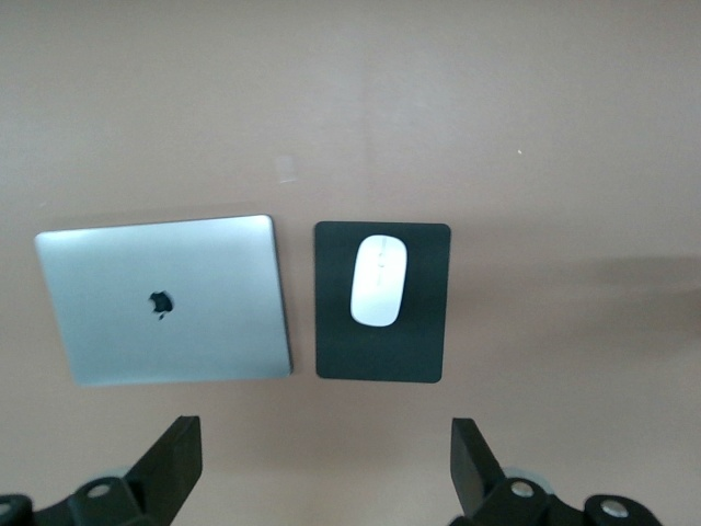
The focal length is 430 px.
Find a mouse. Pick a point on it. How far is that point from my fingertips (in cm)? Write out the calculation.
Where the fingertips would meet: at (327, 428), depth ≈ 16.4 cm
Mouse: at (380, 260), depth ≈ 51.0 cm
Ahead = object depth - fingertip depth = 51.0 - 16.4 = 34.6 cm
Right of the fingertips ≈ 4.2 cm
Down from the fingertips ≈ -7.1 cm
Straight-line distance = √(ahead² + right² + down²) = √(34.6² + 4.2² + (-7.1)²) = 35.6 cm
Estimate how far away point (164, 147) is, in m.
0.50
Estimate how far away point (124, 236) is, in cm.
52.1
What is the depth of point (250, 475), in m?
0.61
